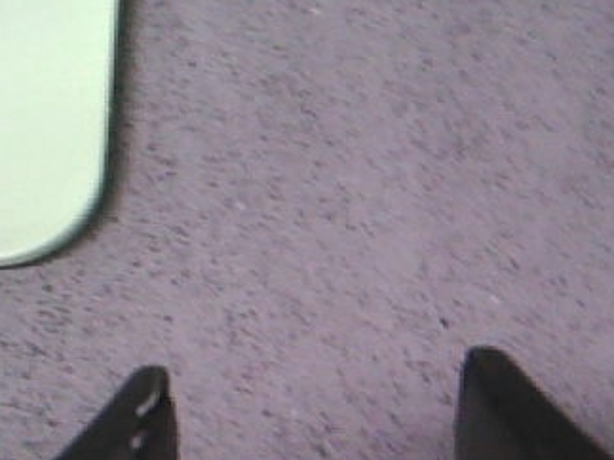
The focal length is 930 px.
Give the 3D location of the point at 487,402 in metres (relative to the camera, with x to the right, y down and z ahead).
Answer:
(0.019, 0.018, 0.100)

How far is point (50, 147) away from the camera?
35.7cm

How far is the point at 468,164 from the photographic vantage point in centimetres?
34.7

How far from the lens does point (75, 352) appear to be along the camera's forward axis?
32.3cm

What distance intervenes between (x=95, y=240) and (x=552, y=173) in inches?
6.63

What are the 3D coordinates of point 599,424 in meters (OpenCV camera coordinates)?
(0.093, 0.061, 0.302)

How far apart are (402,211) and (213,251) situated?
0.228ft

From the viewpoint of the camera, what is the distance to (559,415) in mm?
95

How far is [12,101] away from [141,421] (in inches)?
11.69

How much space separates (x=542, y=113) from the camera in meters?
0.355

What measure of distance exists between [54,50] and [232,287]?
0.428 ft

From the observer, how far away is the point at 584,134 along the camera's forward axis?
350 mm

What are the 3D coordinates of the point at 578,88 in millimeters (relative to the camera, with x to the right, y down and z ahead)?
(105, -55, 359)

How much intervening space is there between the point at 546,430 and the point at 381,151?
0.263m

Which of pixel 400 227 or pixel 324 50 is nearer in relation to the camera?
pixel 400 227

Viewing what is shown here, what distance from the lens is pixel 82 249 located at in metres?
0.340

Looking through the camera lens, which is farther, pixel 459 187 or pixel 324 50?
pixel 324 50

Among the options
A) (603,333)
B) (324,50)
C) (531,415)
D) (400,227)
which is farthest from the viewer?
(324,50)

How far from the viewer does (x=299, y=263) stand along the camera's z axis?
1.091ft

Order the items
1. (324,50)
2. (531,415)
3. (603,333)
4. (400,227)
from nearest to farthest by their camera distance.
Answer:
(531,415) < (603,333) < (400,227) < (324,50)

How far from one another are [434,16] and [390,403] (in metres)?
0.163

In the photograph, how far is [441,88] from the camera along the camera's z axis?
0.363 metres

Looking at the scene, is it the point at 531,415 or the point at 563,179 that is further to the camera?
the point at 563,179
